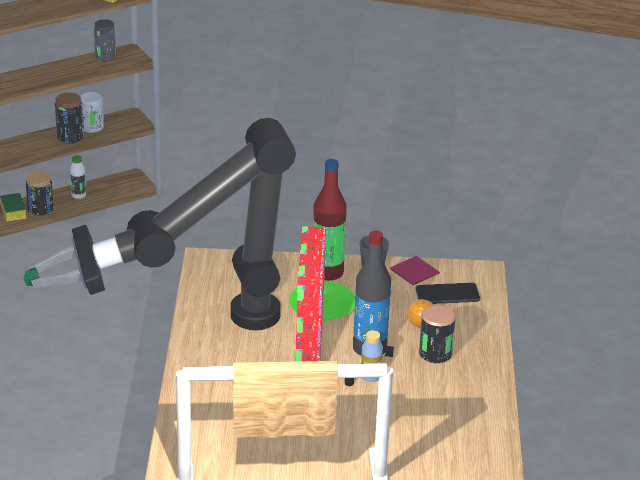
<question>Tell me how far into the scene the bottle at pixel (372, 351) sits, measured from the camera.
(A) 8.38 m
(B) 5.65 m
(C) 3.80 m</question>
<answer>(C)</answer>
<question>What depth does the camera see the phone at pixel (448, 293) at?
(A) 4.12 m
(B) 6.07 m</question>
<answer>(A)</answer>
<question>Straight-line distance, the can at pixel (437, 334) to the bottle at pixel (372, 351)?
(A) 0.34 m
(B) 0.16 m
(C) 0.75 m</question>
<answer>(B)</answer>
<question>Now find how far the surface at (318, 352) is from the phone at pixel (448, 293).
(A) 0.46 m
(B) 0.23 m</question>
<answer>(A)</answer>
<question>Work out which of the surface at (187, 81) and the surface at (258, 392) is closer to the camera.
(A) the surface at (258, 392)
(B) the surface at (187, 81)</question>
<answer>(A)</answer>
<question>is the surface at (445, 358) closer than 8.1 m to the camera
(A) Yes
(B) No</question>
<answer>(A)</answer>
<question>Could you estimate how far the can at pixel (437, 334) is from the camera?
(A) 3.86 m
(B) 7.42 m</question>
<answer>(A)</answer>
